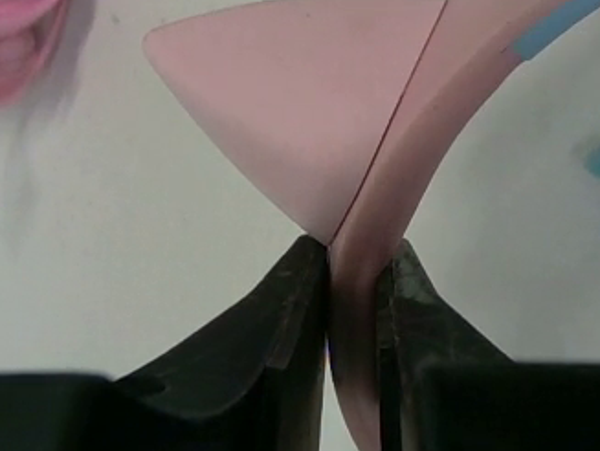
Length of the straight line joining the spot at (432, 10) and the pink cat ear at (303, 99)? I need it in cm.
2.6
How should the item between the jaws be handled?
Grip it gently by its curved band so that it doesn't bend or snap.
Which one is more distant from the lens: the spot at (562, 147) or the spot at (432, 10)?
spot at (562, 147)
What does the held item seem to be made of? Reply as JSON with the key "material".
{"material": "plastic"}
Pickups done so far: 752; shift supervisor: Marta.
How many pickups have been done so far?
So far, 752 pickups have been done.
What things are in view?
Pink triangular piece, curved pink band, dark gripper jaws, pink object in the corner, bits of blue
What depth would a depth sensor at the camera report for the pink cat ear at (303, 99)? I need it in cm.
11.8
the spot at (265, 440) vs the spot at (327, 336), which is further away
spot at (327, 336)
